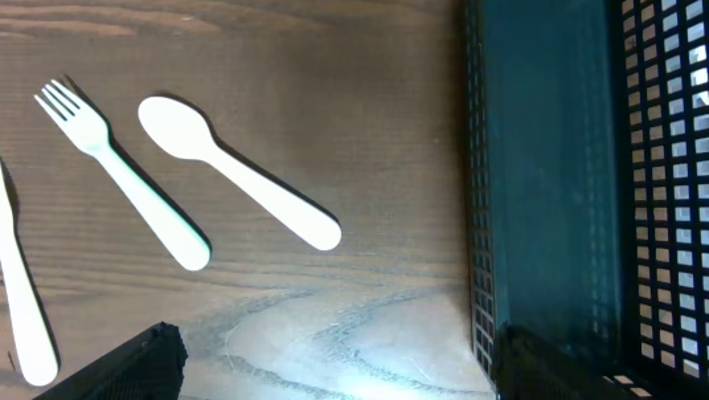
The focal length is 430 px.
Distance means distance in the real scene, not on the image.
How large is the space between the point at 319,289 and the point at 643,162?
22.2 centimetres

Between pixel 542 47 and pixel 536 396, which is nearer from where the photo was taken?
pixel 536 396

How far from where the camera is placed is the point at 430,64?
30.0 centimetres

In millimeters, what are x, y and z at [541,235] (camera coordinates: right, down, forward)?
(127, 24, 297)

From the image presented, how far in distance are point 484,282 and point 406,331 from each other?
72 mm

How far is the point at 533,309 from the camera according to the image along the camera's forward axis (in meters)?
0.296

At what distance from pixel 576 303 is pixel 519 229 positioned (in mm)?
63

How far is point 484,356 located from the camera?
10.40 inches

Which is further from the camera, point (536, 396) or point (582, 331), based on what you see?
point (582, 331)

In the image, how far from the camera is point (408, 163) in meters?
0.298

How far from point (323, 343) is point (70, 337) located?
0.174m

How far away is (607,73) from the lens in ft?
0.985

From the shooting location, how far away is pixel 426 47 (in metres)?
0.301

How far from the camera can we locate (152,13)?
0.961 feet

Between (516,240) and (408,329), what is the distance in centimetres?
9.5

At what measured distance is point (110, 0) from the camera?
0.957ft

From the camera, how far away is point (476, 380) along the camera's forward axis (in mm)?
296

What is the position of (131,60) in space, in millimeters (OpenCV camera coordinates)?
(-156, -98, 291)

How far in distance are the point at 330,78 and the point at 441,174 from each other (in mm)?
101

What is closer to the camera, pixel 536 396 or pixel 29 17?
pixel 536 396

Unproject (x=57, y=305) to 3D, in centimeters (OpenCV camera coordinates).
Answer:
(-20.5, 7.3, 28.5)
